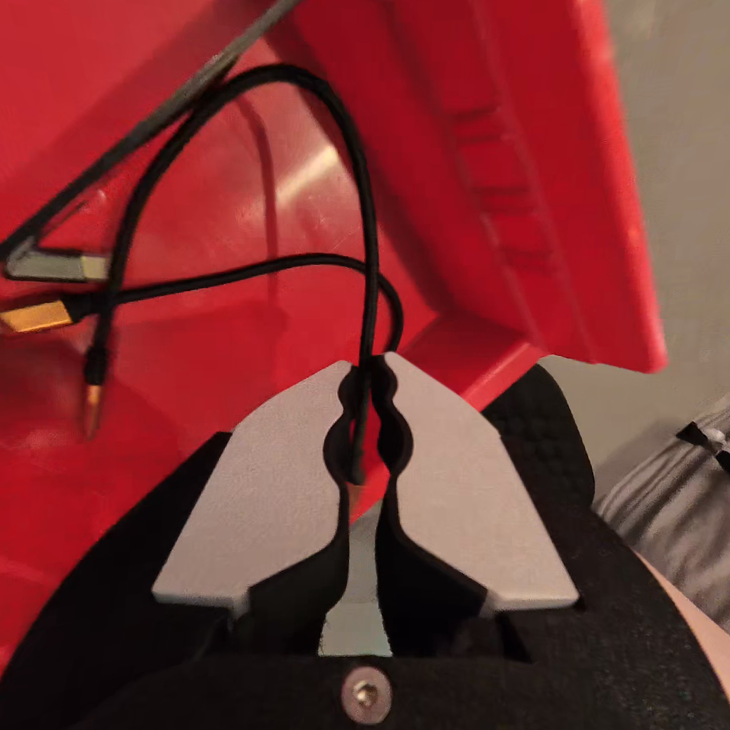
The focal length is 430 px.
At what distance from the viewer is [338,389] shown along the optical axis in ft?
0.362

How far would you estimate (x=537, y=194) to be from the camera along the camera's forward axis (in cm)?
12.5

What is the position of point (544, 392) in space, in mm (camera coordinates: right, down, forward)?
(104, 17, 247)

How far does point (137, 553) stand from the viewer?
0.222ft

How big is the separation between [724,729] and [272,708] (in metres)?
0.052

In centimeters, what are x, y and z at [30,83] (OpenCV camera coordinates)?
(-9.7, -8.2, 13.4)

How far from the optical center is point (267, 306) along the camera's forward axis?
0.186 metres

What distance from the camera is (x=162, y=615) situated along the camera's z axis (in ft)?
0.194

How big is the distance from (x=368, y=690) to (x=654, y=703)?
3.5cm

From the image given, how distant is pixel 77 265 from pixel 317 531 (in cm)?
13.3

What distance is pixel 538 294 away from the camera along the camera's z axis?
0.159 m

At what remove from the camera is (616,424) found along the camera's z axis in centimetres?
31.6

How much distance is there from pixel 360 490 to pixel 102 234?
13.4cm

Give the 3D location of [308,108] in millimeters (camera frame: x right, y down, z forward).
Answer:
(-20, -92, 164)

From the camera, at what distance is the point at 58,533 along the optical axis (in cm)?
15.9

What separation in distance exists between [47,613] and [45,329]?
13.0cm

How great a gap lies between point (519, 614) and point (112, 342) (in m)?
0.168

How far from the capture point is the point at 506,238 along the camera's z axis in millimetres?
150
